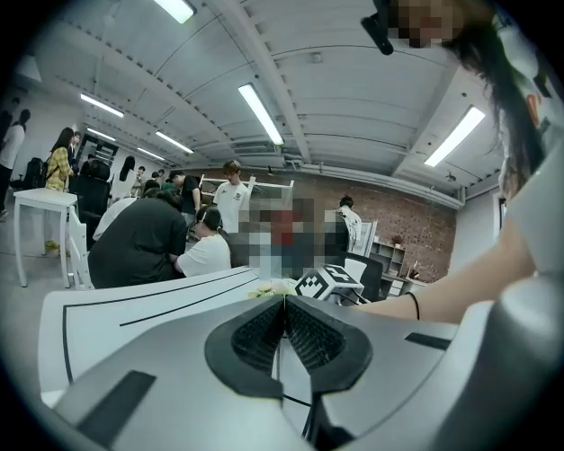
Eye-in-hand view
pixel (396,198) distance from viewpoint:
7.8 ft
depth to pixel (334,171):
8.4 ft
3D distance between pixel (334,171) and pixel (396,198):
4.8 ft
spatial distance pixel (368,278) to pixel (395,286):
5.8 ft
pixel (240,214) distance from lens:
5.6 ft
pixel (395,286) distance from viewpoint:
6.2 ft
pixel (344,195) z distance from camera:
9.0 ft
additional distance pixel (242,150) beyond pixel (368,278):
6.8 ft
